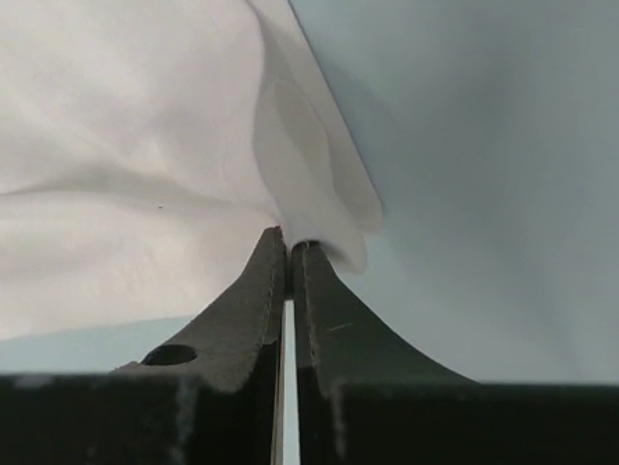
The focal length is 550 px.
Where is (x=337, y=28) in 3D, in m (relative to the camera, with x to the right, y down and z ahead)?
(0.008, -0.061, 0.166)

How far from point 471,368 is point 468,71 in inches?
3.92

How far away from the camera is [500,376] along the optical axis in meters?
0.184

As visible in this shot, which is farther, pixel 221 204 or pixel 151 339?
pixel 151 339

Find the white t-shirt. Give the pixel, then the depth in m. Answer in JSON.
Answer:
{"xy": [52, 100], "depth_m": 0.246}

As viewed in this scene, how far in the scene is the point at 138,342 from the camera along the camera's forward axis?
11.74 inches

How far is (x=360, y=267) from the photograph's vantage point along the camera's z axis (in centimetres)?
18.6

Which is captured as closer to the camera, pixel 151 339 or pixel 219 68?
pixel 219 68

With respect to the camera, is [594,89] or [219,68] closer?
[594,89]

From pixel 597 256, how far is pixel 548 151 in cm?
3.3

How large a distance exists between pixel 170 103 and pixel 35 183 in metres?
0.103

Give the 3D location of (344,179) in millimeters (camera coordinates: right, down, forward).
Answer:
(12, -18, 185)

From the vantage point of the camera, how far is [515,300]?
0.172 metres

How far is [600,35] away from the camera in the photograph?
0.134 m

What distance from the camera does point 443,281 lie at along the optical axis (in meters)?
0.182

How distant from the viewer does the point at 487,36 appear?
0.476ft

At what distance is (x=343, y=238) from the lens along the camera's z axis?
0.174 m

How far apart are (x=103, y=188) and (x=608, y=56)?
0.667 ft
